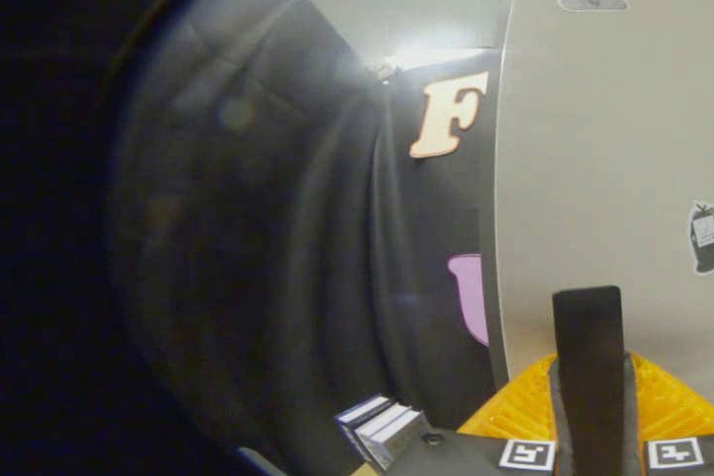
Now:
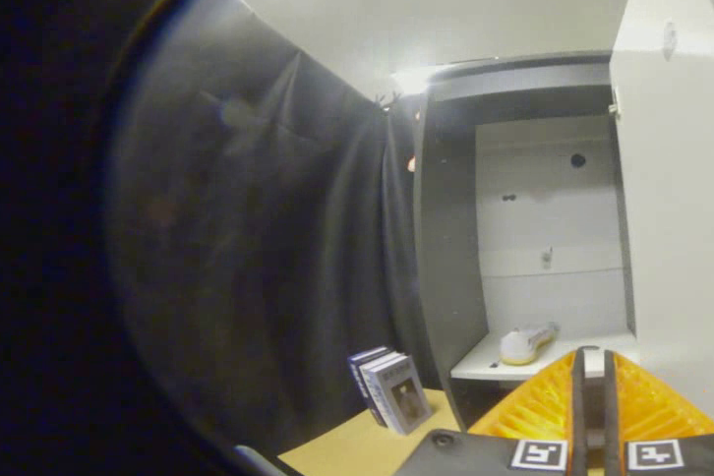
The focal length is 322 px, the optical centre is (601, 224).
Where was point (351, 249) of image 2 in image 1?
[331, 256]
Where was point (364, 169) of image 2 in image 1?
[351, 154]
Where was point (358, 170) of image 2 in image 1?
[343, 155]
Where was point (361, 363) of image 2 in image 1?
[356, 425]
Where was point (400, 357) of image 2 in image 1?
[408, 414]
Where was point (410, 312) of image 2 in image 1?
[403, 335]
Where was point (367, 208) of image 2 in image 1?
[352, 203]
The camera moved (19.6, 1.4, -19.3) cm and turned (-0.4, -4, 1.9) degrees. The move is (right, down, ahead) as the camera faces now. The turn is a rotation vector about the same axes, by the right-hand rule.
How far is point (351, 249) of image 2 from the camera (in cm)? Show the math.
Same point in image 1: (331, 256)
Lens distortion: too large to triangulate
Estimated depth ≈ 83.5 cm
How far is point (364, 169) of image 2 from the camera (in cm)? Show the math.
Same point in image 1: (351, 154)
Lens distortion: too large to triangulate
Estimated depth ≈ 89.7 cm
